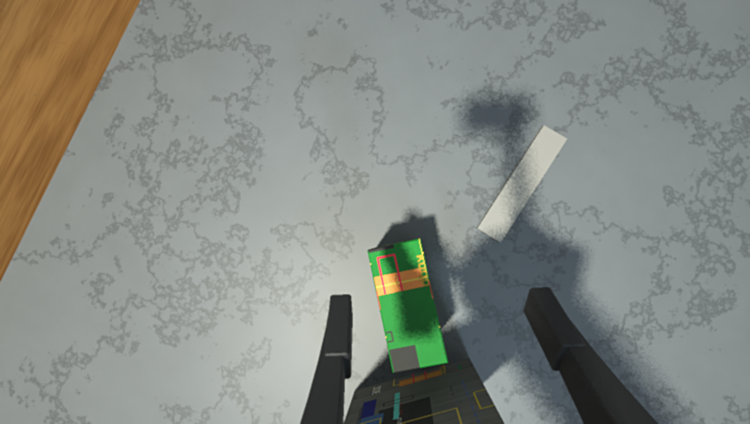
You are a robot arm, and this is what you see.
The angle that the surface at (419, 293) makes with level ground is 0 degrees.
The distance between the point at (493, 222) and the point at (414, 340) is 0.129 metres.
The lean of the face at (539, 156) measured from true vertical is 90 degrees.
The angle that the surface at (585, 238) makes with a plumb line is 90 degrees.
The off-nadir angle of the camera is 6 degrees.
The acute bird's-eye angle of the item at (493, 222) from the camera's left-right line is 57 degrees.
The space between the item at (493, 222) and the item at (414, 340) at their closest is 0.053 metres.
